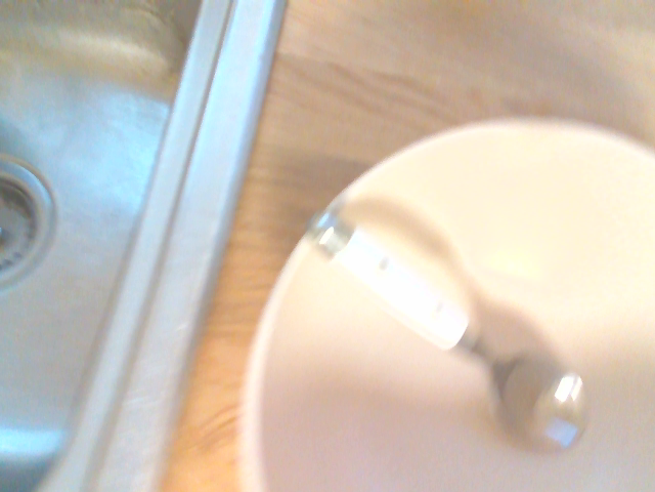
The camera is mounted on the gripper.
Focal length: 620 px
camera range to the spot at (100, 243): 49 centimetres
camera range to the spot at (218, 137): 30 centimetres
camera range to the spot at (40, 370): 47 centimetres
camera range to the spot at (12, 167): 50 centimetres
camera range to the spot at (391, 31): 32 centimetres
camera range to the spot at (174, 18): 49 centimetres
